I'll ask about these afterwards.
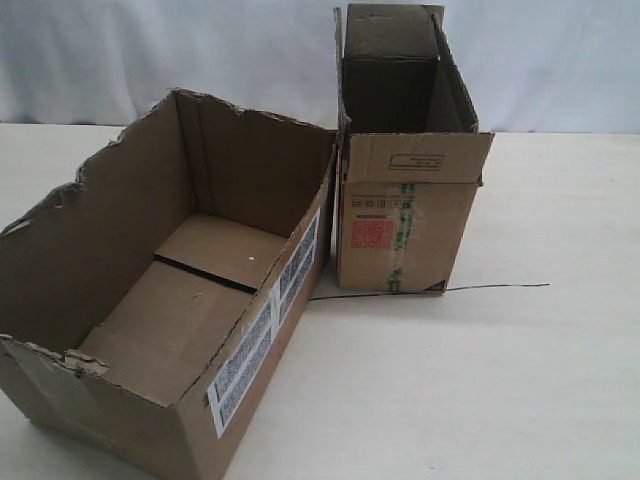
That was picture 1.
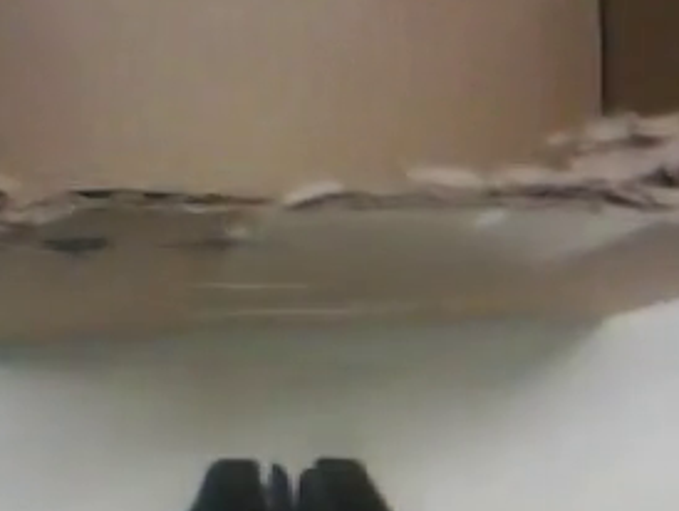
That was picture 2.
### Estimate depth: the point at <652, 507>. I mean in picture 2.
0.333 m

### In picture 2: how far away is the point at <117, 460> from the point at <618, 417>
0.136 m

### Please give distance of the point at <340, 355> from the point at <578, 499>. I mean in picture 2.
0.075 m

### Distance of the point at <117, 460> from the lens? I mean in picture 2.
0.298 m

